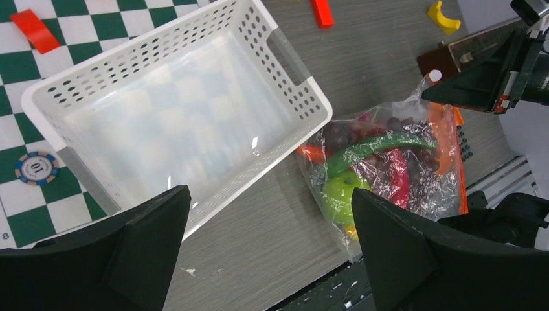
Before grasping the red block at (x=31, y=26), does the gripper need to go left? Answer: Yes.
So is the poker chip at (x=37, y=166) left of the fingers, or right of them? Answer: Left.
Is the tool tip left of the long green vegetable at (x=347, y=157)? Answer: Yes.
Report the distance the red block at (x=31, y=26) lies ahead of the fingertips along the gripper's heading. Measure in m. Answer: Approximately 0.248 m.
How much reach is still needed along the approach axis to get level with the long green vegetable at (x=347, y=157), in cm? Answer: Approximately 17.7 cm.
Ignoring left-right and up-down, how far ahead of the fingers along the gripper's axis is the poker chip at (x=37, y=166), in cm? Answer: Approximately 11.7 cm.
